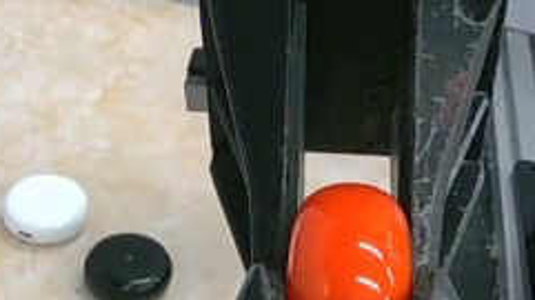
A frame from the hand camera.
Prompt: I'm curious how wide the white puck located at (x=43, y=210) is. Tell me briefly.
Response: About 47 millimeters across.

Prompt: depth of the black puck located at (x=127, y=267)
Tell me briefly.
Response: Roughly 486 millimeters.

